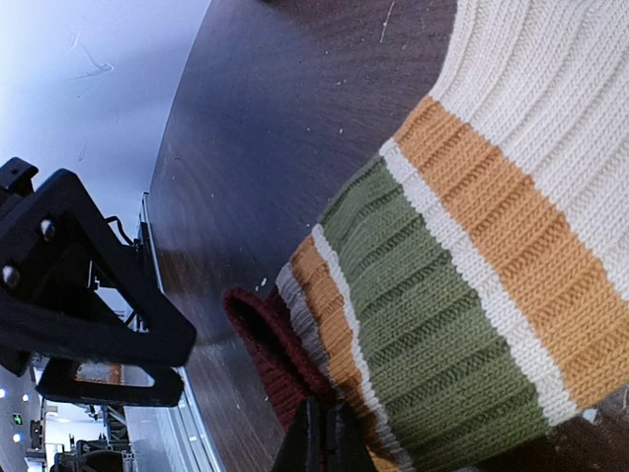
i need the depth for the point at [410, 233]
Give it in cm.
About 7.8 centimetres
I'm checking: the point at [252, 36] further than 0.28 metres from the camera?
Nope
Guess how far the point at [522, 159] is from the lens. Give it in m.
About 0.058 metres
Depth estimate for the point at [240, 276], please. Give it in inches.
About 6.5 inches
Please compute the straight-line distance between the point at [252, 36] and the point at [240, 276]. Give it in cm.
About 17.2 centimetres
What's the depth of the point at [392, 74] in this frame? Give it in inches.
About 3.8 inches
